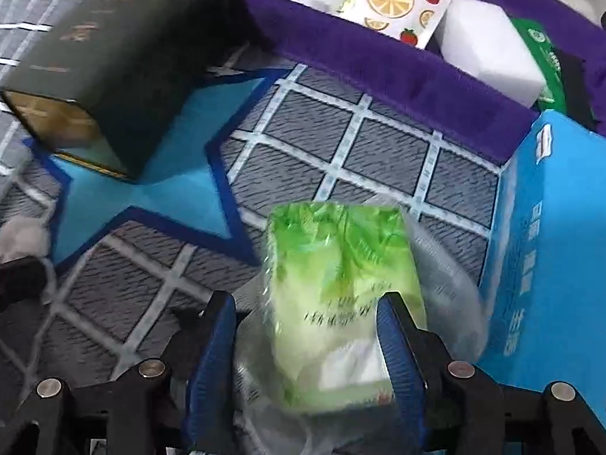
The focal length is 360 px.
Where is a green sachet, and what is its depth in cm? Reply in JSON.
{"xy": [332, 258], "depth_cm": 11.9}
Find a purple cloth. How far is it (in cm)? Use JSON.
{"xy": [406, 77], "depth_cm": 16.8}
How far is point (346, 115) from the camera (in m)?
0.183
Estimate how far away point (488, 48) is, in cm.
17.0
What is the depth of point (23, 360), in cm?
11.7
